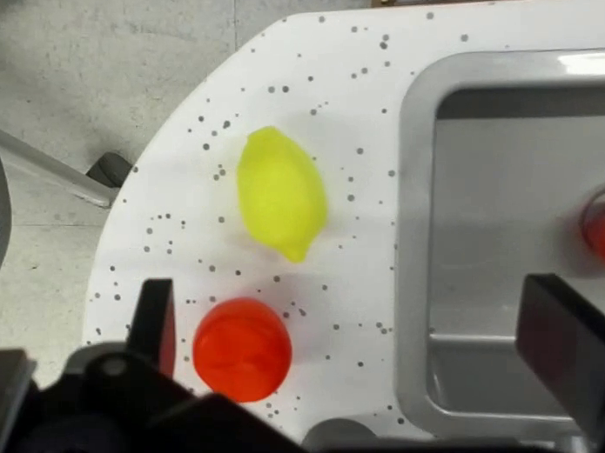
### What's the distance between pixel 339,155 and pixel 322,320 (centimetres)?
7.9

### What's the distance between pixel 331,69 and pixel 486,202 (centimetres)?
12.8

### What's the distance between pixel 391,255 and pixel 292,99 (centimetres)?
8.4

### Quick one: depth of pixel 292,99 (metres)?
0.285

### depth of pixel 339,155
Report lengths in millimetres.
290

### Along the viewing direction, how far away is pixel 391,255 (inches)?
11.8

